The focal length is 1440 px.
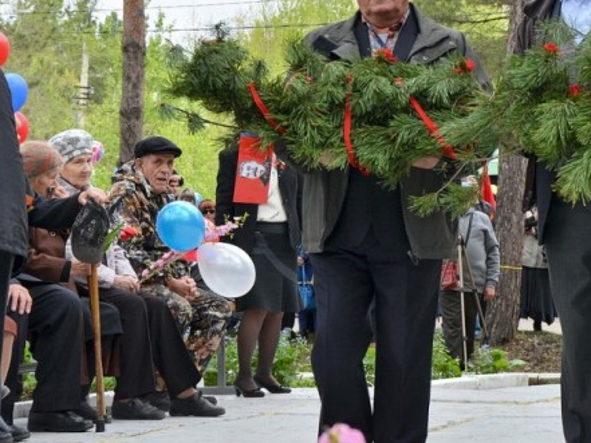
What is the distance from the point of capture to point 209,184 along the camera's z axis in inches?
1784

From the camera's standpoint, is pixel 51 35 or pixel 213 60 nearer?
pixel 213 60

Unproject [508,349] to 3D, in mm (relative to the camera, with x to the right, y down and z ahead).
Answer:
(2280, 1376, 15496)

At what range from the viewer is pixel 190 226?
353 inches

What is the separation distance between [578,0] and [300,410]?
4.92m

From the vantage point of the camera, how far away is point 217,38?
202 inches

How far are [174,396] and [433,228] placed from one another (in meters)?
4.44

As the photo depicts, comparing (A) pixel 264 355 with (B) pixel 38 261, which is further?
(A) pixel 264 355

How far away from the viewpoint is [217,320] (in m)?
9.62

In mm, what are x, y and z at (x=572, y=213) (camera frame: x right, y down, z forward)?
(935, -27, 4868)

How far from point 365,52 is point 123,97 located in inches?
389

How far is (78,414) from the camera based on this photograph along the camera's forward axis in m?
8.28

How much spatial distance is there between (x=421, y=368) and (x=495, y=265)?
10.1m

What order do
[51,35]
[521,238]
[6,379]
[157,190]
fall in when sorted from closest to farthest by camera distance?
[6,379]
[157,190]
[521,238]
[51,35]

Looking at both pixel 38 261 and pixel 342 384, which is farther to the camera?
pixel 38 261

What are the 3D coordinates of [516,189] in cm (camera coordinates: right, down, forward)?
(254, -37, 1658)

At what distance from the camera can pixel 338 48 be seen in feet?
17.0

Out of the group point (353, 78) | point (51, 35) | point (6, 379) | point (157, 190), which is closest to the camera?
point (353, 78)

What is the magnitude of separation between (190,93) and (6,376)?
3342 millimetres

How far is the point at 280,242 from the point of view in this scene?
10.9 meters

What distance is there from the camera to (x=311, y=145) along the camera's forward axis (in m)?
4.89

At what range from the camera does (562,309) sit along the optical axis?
16.3 ft

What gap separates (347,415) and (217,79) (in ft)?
4.28
